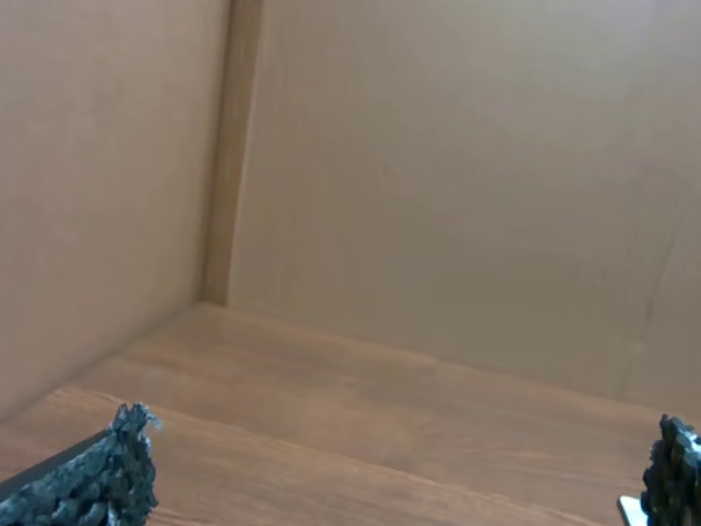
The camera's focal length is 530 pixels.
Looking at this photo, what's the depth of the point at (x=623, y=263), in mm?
910 millimeters.
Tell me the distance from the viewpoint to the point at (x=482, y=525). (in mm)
611 millimeters.
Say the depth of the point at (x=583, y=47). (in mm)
854 millimeters.
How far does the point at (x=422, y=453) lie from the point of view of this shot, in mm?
734 millimeters.
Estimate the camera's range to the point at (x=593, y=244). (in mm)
918 millimeters.
